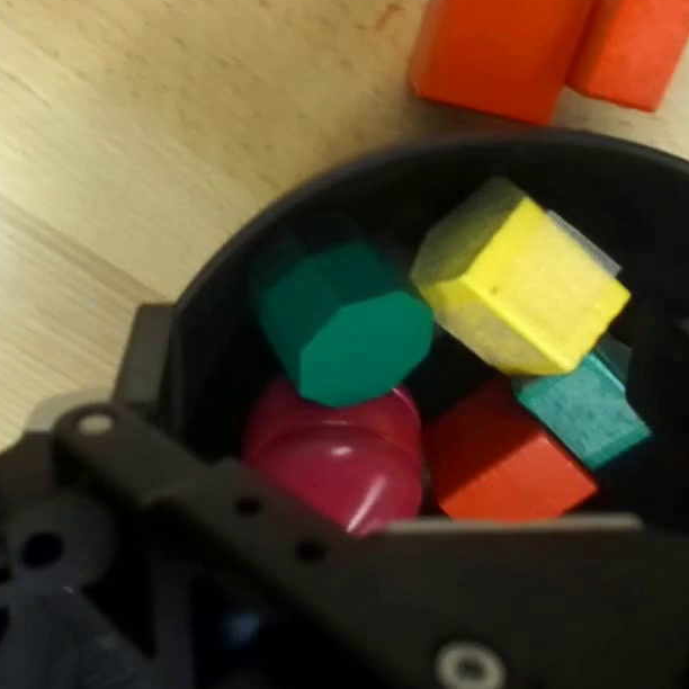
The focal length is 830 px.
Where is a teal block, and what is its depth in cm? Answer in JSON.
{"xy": [583, 411], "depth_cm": 22.8}
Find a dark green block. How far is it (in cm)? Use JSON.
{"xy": [343, 328], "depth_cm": 20.1}
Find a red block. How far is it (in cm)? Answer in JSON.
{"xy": [508, 457], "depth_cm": 23.4}
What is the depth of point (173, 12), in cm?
22.0
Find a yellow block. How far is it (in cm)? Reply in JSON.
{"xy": [527, 282], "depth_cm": 20.4}
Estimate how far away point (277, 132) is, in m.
0.23
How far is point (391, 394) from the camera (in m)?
0.23
